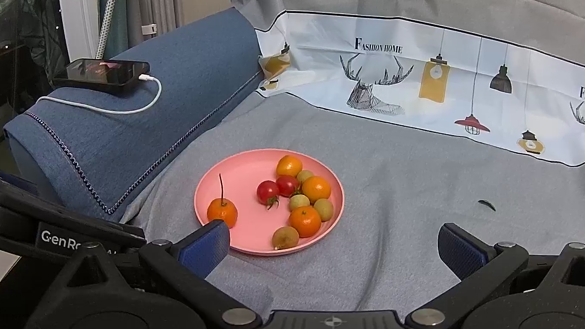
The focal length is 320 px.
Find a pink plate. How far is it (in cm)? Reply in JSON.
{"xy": [245, 169], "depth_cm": 47.0}
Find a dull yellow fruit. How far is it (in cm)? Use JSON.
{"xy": [286, 237], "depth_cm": 35.3}
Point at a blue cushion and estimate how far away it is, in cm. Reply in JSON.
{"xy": [97, 160], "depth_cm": 30.7}
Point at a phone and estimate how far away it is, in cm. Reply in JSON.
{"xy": [112, 76], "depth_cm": 35.7}
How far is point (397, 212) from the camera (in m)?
0.431
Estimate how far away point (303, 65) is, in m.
0.787
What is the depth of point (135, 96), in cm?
37.4
